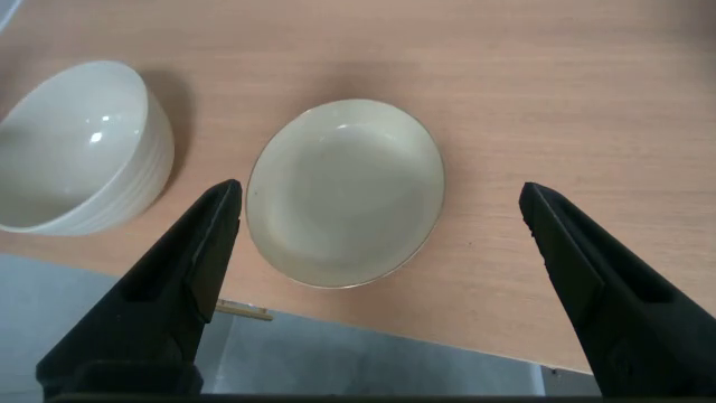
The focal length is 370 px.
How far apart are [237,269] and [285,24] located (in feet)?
0.81

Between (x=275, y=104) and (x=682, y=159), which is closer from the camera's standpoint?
(x=682, y=159)

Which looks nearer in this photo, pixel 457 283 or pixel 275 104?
pixel 457 283

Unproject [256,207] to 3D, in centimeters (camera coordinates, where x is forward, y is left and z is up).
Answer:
(27.5, 7.5, -0.5)

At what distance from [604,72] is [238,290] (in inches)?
12.42

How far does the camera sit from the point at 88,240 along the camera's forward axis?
0.34 metres

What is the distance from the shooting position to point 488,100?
11.01 inches

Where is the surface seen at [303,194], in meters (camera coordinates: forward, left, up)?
(0.286, 0.041, 0.006)

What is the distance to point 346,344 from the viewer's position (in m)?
0.94

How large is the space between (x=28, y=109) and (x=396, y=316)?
0.35 meters

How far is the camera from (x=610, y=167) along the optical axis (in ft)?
0.79

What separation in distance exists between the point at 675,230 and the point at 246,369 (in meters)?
1.01

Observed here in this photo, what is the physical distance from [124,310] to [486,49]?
1.010 ft

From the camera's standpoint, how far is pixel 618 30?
10.69 inches

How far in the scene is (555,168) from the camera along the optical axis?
0.819 feet

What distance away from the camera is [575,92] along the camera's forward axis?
26.4 cm

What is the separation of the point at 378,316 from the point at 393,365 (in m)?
0.73

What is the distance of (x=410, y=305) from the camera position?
0.801ft

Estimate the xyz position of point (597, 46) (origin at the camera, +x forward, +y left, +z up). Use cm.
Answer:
(27.1, -18.1, 11.6)

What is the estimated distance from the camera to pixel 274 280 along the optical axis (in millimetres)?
275
